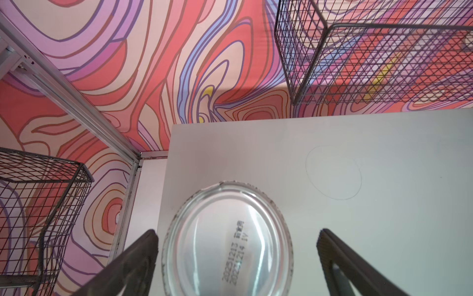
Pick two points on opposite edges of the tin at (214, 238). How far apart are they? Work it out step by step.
Real span ≈ 6.5 cm
Edges: (164, 238), (291, 238)
Span in the image = 291 − 164 = 127 px
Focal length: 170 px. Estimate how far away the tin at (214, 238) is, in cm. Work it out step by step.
Depth = focal length × real span / span in the image = 170 × 6.5 / 127 = 8.7 cm
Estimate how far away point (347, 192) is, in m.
0.172
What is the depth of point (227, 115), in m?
0.491
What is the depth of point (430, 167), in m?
0.185
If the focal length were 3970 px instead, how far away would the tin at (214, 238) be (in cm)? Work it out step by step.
Depth = focal length × real span / span in the image = 3970 × 6.5 / 127 = 203.2 cm
